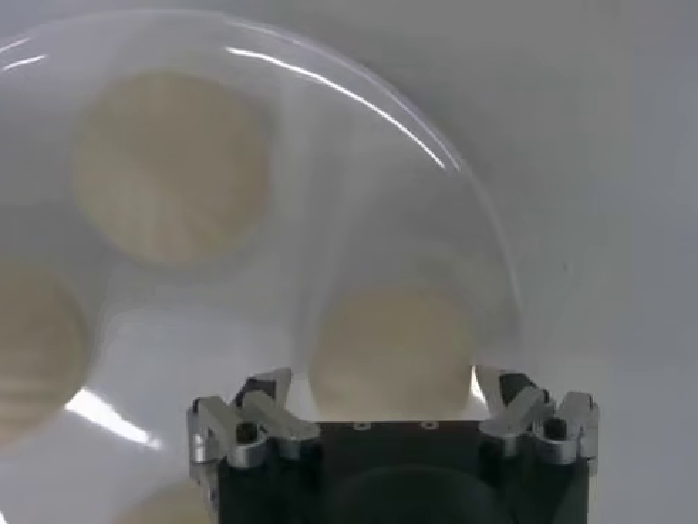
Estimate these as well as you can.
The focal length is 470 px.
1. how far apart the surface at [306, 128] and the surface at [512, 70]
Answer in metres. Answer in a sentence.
I'd say 0.121 metres.
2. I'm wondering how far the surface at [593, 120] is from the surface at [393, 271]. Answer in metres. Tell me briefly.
0.145 metres
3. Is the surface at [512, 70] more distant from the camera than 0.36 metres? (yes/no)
no
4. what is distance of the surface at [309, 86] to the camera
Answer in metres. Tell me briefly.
Around 0.227 metres.
